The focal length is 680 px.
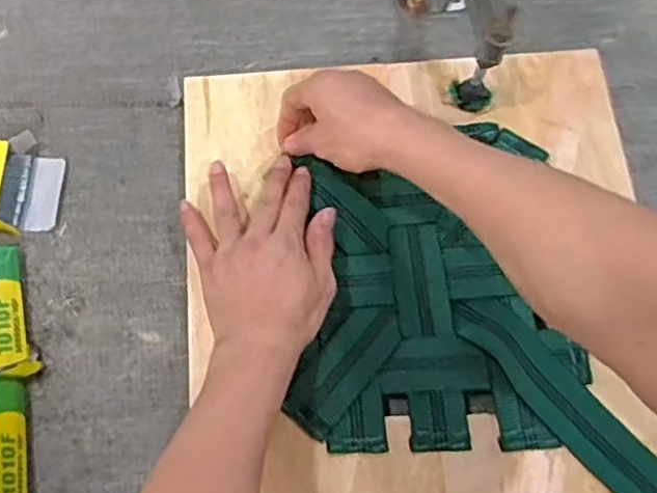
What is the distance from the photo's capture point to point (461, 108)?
0.66 metres

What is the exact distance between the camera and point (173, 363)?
0.57 metres

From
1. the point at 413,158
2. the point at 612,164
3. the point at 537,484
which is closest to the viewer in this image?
the point at 413,158

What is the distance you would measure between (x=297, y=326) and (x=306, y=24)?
326 millimetres

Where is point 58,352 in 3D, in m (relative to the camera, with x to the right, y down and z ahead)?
(-0.230, 0.090, 0.559)

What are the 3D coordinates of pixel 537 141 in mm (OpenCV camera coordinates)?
(190, -98, 653)

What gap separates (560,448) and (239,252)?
0.979 ft

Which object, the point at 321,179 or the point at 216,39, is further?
the point at 216,39

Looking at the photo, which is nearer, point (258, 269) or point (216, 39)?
point (258, 269)

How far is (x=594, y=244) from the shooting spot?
41.7 centimetres

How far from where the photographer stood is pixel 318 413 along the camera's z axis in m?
0.56

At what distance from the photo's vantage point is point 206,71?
66.4 centimetres

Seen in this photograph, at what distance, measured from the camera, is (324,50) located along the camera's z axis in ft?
2.21

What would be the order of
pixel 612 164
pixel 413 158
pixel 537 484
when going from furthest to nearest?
pixel 612 164
pixel 537 484
pixel 413 158

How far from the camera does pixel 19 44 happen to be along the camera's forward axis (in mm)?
642

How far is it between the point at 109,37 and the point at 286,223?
0.943ft

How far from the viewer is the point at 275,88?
2.115ft

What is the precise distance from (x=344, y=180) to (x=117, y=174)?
21.0cm

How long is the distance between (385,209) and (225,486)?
291 mm

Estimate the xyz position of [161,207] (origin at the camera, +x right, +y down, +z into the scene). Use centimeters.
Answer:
(-15.5, -3.6, 60.9)

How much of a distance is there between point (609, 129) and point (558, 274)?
286mm

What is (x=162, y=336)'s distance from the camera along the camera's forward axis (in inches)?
22.61
